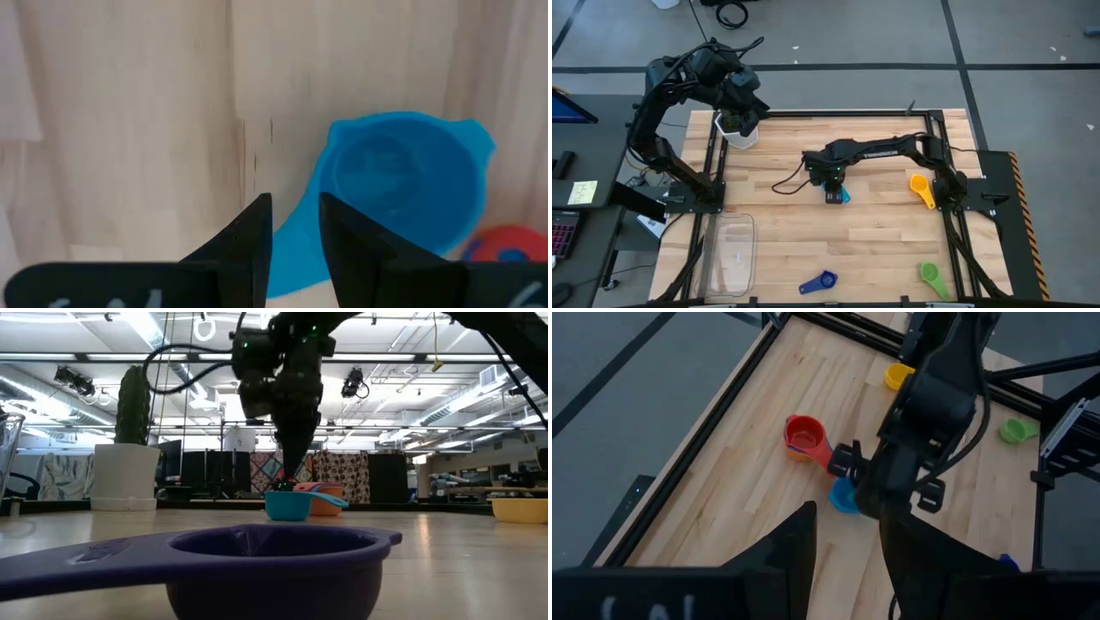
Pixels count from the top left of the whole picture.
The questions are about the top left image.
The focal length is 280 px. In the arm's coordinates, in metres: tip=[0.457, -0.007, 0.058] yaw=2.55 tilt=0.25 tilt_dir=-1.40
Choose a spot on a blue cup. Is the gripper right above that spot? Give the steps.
Blue cup: at (401, 185)
Going straight down, the gripper lands at: (306, 171)
Offset right in the picture ≈ 0.052 m
Offset up in the picture ≈ -0.005 m
Picture right, in the arm's axes = (cos(yaw), sin(yaw)) = (cos(2.55), sin(2.55)) = (-0.830, 0.558)
Picture up, in the arm's axes = (-sin(yaw), cos(yaw)) = (-0.558, -0.830)
Move = offset right · picture right + offset up · picture up = 0.052 · (-0.830, 0.558) + (-0.005) · (-0.558, -0.830) = (-0.040, 0.033) m
Goal = tip + move = (0.457, -0.007) + (-0.040, 0.033) = (0.417, 0.026) m
Length of the move = √((-0.040)² + 0.033²) = 0.052 m
Lined up (within 0.02 m)? 0.052 ≥ 0.02, so no
